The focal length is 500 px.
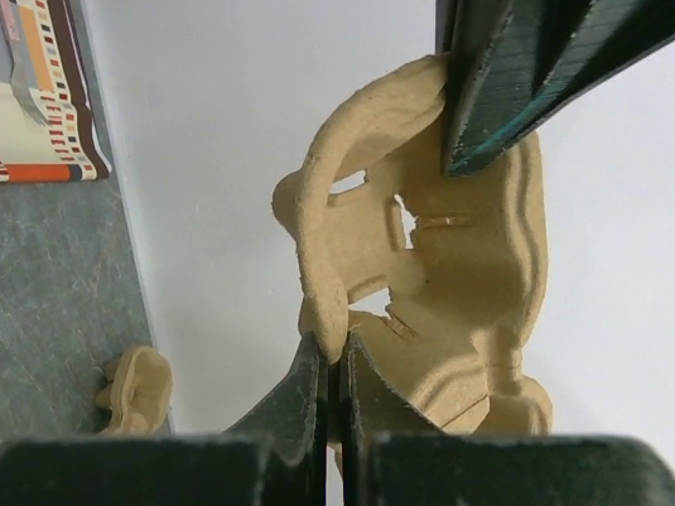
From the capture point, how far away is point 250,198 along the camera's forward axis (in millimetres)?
744

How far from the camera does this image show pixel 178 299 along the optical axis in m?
0.793

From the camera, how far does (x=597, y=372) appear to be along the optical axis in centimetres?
67.3

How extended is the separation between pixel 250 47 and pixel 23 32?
0.277 meters

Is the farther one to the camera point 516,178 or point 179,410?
point 179,410

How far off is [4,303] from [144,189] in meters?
0.294

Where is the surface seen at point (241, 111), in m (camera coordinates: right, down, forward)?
(-0.139, -0.205, 0.724)

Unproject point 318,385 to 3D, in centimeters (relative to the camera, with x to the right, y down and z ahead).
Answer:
(-0.4, 2.6, 9.8)

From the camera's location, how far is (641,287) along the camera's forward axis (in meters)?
0.640

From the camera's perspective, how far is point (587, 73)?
0.132 meters

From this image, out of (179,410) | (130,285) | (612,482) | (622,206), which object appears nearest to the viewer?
(612,482)

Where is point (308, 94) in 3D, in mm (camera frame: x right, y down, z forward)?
(-41, -224, 703)

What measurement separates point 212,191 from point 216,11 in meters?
0.253

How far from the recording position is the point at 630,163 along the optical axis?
2.019 ft

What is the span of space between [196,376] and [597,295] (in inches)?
24.47

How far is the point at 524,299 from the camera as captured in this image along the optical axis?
170 millimetres

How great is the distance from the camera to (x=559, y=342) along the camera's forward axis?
0.678 metres

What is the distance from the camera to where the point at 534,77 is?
0.130m

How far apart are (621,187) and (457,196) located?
21.75 inches

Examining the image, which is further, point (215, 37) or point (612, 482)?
point (215, 37)

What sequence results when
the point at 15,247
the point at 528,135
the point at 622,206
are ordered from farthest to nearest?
the point at 622,206 > the point at 15,247 > the point at 528,135

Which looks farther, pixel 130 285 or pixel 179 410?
pixel 179 410

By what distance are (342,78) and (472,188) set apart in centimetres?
56.5
